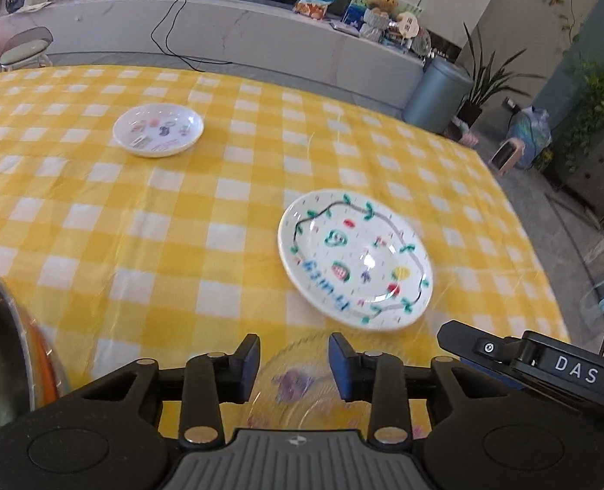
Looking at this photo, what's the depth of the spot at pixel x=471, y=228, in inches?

15.0

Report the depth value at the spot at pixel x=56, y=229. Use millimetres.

203

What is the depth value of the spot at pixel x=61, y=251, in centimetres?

19.5

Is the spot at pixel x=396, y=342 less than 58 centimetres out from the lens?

Yes.

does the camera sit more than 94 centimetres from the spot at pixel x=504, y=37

Yes.

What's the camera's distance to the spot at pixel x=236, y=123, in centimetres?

35.4

